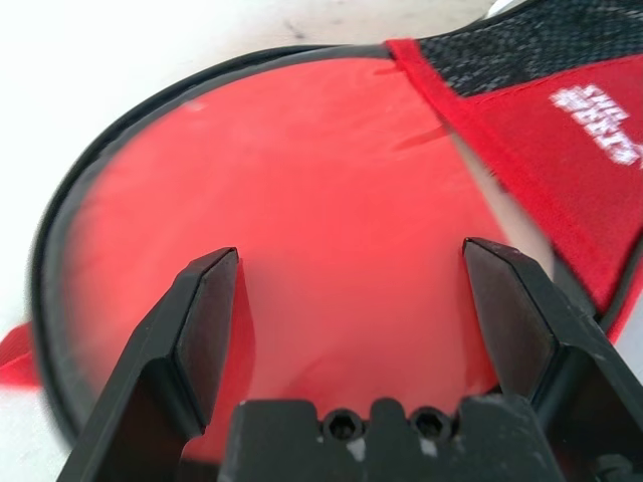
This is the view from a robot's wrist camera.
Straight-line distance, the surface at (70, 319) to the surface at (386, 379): 105 millimeters.
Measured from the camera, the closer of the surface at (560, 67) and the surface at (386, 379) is the surface at (386, 379).
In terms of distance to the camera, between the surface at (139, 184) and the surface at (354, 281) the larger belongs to the surface at (139, 184).
